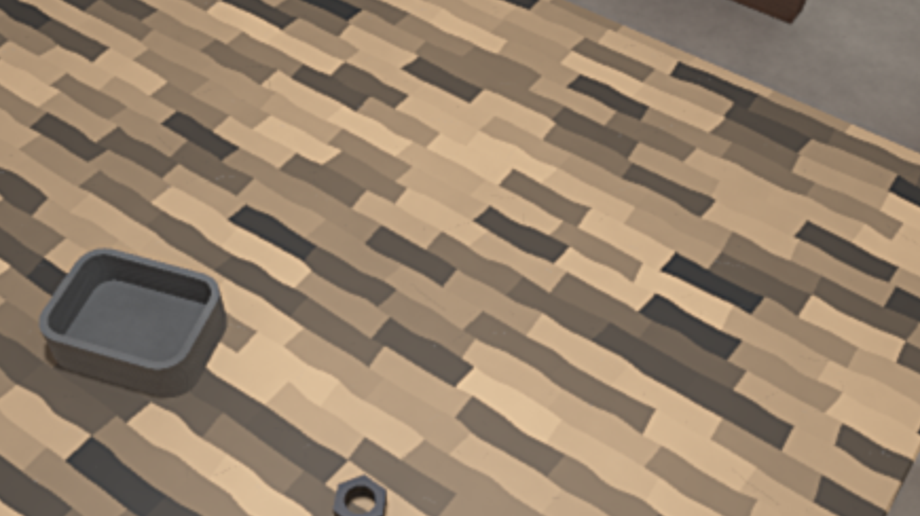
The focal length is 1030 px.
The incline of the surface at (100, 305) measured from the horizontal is 1 deg.
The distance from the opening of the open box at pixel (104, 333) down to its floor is 2.5 centimeters.
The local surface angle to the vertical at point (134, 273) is 2 deg.
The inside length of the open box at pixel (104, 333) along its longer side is 8.2 centimeters.
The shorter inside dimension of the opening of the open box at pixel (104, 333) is 6.0 centimeters.
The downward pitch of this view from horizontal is 50 deg.
